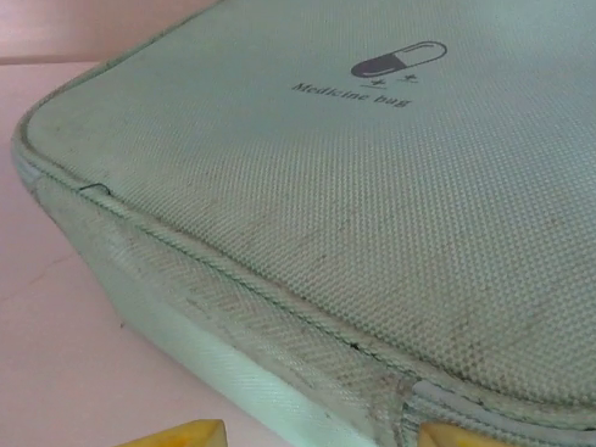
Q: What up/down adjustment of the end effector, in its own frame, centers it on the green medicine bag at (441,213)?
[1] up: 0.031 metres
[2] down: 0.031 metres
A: [1] up: 0.031 metres
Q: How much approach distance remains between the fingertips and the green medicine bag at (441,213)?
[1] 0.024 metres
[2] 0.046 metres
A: [2] 0.046 metres
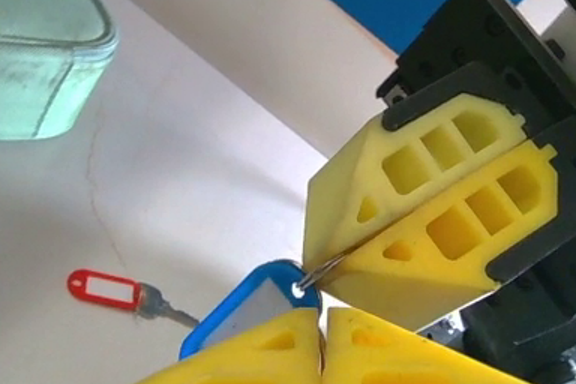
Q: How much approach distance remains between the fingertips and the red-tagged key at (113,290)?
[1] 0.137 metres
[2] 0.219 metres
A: [2] 0.219 metres
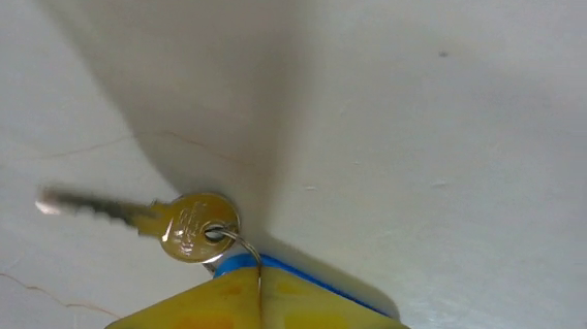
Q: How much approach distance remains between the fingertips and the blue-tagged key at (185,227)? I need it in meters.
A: 0.007 metres
